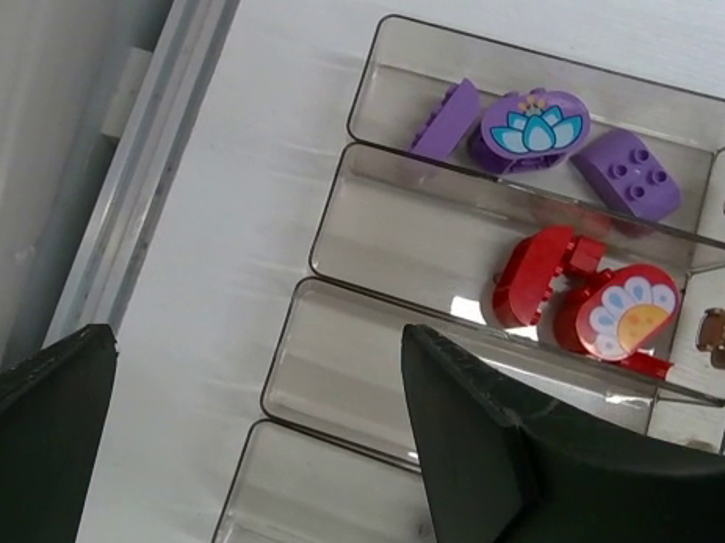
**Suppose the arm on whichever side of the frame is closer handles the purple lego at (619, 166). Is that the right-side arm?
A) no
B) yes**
B)

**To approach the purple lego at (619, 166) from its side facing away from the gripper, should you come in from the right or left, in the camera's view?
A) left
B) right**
B)

